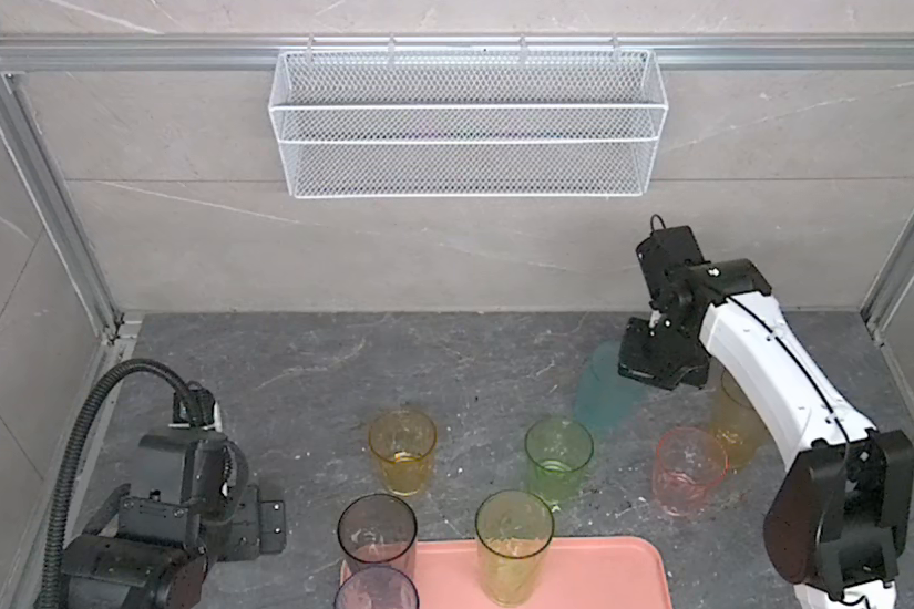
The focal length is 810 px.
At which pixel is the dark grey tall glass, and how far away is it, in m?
(369, 524), 0.843 m
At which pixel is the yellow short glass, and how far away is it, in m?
(406, 464), 0.972 m
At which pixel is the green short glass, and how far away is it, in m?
(555, 460), 1.047 m
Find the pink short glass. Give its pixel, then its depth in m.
(684, 472), 1.041 m
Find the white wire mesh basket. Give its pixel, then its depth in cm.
(502, 134), 96.5 cm
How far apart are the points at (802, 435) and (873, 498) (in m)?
0.09
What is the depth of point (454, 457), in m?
1.07
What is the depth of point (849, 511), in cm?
65.4
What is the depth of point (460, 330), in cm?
122.3
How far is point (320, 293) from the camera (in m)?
1.25
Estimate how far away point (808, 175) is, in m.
1.09
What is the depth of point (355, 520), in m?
0.85
